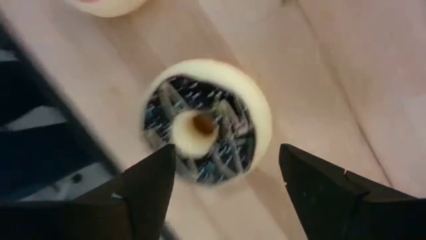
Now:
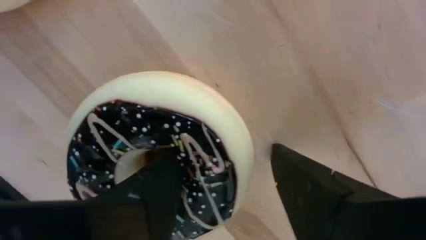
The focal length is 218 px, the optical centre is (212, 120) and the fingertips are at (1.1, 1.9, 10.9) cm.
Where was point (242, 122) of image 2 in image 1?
[265, 101]
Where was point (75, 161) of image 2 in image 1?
[151, 112]
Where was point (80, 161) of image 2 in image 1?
[154, 112]
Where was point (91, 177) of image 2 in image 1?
[159, 124]
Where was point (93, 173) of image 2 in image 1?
[161, 122]
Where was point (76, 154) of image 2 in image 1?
[152, 107]
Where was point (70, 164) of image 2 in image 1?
[147, 114]
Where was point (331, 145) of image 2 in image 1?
[343, 128]
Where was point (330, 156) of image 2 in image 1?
[343, 137]
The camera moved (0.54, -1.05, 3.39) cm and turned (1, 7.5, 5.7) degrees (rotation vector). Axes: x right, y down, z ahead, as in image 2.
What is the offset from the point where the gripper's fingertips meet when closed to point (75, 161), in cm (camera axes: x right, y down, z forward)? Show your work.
Same point in image 1: (151, 112)
Lens distortion: small
Without the rotation = (151, 112) rotated by (-1, -7.5, -5.7) degrees = (119, 123)
Parallax in x = 119 − 75 = 44 px
Pixels from centre = 119 − 212 = -93 px
Depth = (focal length × move right − pixels from centre × move ahead) ÷ parallax = (218 × 0.54 − (-93) × 3.39) ÷ 44 = (117.72 − (-315.27)) ÷ 44 = 432.99 ÷ 44 = 9.8 cm
Right of the camera = (x − centre x) × depth ÷ focal length = (75 − 212) × 9.8 ÷ 218 = -6.2 cm
Down from the camera = (y − centre y) × depth ÷ focal length = (161 − 120) × 9.8 ÷ 218 = 1.8 cm
From the fingertips = (right, down, depth) − fingertips = (-6.2, 1.8, 9.8) − (1.1, 1.9, 10.9) = (-7.3, -0.1, -1.1) cm
Between the fingers? no
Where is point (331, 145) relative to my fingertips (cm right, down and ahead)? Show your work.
Same point in image 1: (343, 128)
Lens distortion: small
Without the rotation = (343, 128) rotated by (-1, -7.5, -5.7) degrees = (307, 120)
Parallax in y = 120 − 145 = -25 px
Pixels from centre = 120 − 120 = 0 px
Depth = (focal length × move down − pixels from centre × move ahead) ÷ parallax = (218 × (-1.05) − 0 × 3.39) ÷ (-25) = (-228.9 − 0) ÷ (-25) = -228.9 ÷ (-25) = 9.2 cm
Right of the camera = (x − centre x) × depth ÷ focal length = (331 − 212) × 9.2 ÷ 218 = 5.0 cm
Down from the camera = (y − centre y) × depth ÷ focal length = (145 − 120) × 9.2 ÷ 218 = 1.1 cm
From the fingertips = (right, down, depth) − fingertips = (5.0, 1.1, 9.2) − (1.1, 1.9, 10.9) = (3.9, -0.8, -1.7) cm
Between the fingers? maybe
